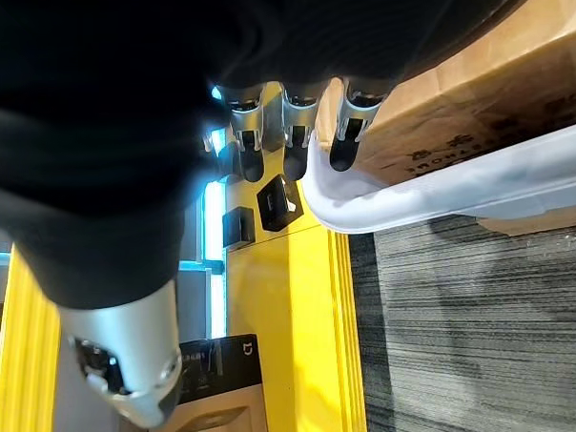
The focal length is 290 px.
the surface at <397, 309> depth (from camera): 62.2 cm
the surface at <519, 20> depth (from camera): 14.0 cm
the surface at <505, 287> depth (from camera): 49.6 cm
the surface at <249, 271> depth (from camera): 73.7 cm
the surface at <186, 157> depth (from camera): 5.8 cm
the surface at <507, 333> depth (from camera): 48.5 cm
